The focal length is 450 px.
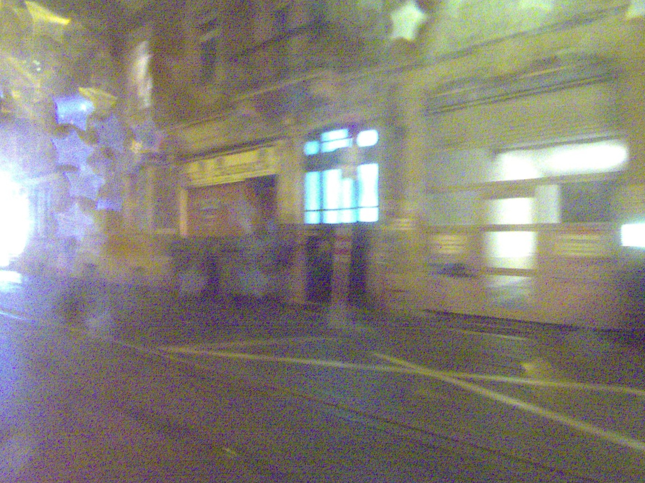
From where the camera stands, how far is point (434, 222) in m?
8.11

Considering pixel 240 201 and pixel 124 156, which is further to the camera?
pixel 124 156

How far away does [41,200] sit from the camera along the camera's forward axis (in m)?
17.6

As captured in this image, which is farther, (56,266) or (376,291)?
(56,266)

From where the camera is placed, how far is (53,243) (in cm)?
1674

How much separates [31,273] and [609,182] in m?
19.8

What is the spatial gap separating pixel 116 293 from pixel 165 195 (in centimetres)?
298

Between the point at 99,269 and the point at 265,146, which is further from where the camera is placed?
the point at 99,269

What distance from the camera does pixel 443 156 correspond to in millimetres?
8031

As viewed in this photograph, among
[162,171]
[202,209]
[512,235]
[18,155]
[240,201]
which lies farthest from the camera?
[18,155]

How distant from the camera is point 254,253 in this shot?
8958 mm

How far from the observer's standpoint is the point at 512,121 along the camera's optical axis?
7.39 meters

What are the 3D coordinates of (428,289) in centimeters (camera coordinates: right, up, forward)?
(185, -81, 816)

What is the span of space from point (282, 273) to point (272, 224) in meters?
1.67

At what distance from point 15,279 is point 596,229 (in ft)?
61.3

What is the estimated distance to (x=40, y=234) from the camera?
14893 mm

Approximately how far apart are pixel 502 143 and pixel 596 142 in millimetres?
1249

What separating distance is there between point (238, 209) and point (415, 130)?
4743mm

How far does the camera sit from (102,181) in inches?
596

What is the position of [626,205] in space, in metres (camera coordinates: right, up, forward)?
(4.09, 0.47, 6.49)

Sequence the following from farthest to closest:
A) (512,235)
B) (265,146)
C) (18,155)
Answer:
(18,155) > (265,146) > (512,235)

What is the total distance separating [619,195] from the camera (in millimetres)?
6581

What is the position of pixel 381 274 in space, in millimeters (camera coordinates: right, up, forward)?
(1056, -577, 8332)
